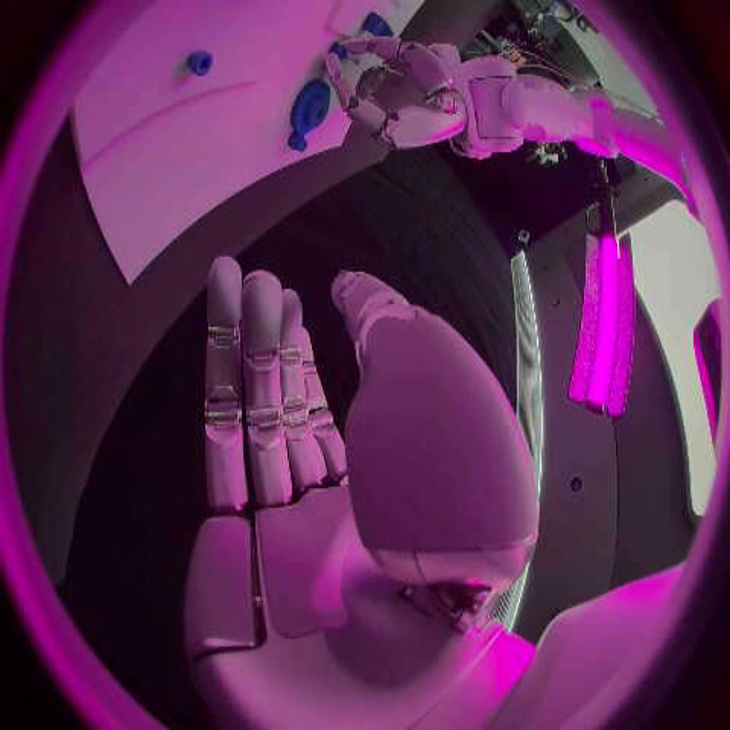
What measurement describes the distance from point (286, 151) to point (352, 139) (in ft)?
0.697

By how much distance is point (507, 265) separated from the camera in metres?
2.291

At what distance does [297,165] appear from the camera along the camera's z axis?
0.810 feet

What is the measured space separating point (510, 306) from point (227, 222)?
272.0cm

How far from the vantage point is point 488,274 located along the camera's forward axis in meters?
1.758

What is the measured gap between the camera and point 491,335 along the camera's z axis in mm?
1557

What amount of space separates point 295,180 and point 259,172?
0.082 m

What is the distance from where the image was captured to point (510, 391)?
161.6 centimetres

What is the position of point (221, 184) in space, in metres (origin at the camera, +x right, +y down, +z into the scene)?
(-0.145, -0.150, 0.153)

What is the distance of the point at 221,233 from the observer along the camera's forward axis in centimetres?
18.8

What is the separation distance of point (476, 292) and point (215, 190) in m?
1.788

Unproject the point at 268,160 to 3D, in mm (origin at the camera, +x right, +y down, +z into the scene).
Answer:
(-112, -201, 189)

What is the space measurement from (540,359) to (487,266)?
98.2cm

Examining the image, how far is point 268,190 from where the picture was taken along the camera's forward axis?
0.735 feet

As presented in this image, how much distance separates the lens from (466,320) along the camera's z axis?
1325mm

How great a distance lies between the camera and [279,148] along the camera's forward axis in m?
0.188

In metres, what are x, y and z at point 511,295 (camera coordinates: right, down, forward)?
(1.966, -0.703, 2.154)

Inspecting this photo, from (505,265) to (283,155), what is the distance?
3.039 m
